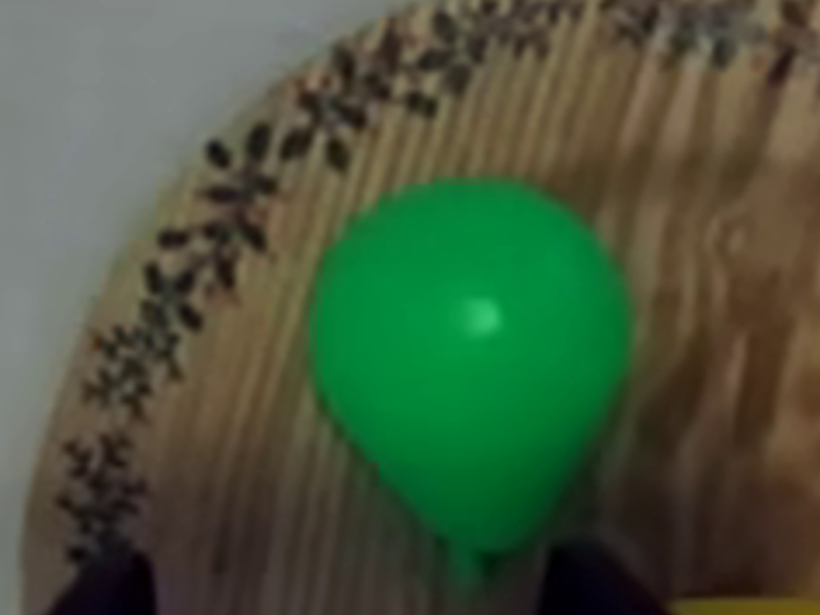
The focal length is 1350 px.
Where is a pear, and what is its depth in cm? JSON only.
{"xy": [470, 352], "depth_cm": 27.3}
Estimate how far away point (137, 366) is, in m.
0.340
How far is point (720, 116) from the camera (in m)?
0.316
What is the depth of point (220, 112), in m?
0.350
